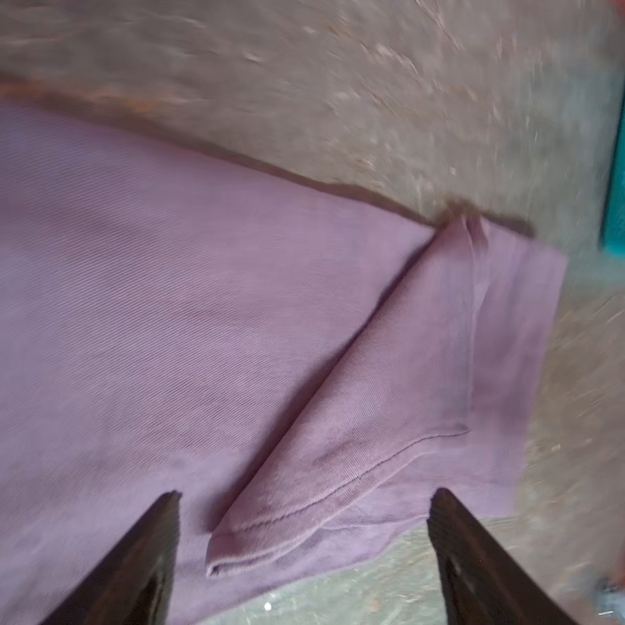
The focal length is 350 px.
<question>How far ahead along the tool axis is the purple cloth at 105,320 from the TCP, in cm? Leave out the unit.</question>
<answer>9</answer>
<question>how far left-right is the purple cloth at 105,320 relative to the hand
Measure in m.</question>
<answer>0.10 to the left</answer>
